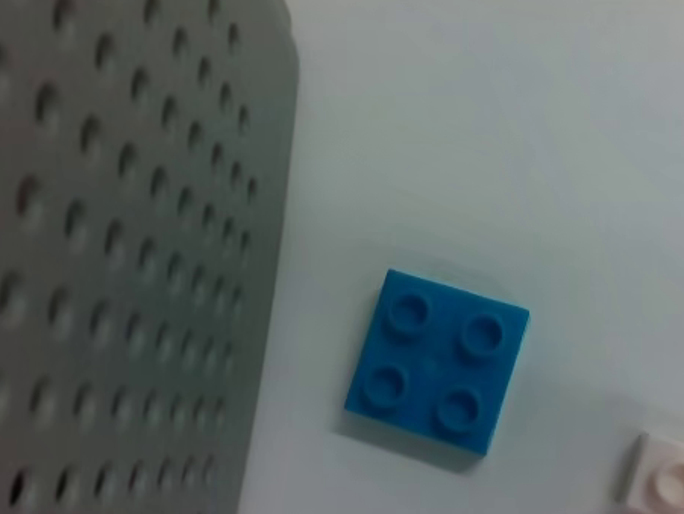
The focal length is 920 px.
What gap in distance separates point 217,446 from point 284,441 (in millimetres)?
35

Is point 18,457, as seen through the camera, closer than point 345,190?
Yes

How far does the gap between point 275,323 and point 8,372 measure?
10.8 cm

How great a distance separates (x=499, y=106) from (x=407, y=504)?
89mm

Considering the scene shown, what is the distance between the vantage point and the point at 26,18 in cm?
9.6

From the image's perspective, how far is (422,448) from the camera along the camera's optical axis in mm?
195

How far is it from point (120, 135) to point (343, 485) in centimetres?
10.5

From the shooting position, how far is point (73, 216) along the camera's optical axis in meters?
0.109

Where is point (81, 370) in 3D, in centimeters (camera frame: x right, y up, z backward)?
(-3.2, -1.4, -11.5)

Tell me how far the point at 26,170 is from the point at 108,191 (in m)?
0.019

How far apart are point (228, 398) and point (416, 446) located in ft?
0.153

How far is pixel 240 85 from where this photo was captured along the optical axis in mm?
162

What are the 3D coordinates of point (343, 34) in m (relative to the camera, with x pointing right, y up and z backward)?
(0.000, 0.051, -0.215)

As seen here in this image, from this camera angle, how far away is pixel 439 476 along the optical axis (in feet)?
0.634

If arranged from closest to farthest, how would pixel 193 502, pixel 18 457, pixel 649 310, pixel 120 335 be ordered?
1. pixel 18 457
2. pixel 120 335
3. pixel 193 502
4. pixel 649 310

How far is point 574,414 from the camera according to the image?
19.1 cm

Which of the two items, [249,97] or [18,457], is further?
[249,97]

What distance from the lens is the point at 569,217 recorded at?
198mm

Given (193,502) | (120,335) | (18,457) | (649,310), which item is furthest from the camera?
(649,310)

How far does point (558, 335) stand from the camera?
0.194 meters

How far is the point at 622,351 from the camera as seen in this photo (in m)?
0.191

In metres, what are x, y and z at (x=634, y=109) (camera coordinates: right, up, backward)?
(0.063, 0.032, -0.200)

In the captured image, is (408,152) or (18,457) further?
(408,152)
